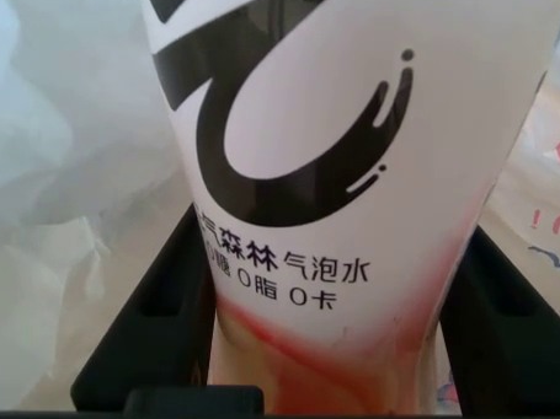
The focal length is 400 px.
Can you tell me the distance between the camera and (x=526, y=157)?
0.634 ft

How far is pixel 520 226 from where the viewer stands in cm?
21.7

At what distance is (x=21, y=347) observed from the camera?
17.8 centimetres

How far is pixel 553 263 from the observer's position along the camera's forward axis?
209 mm

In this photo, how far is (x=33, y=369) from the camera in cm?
17.3
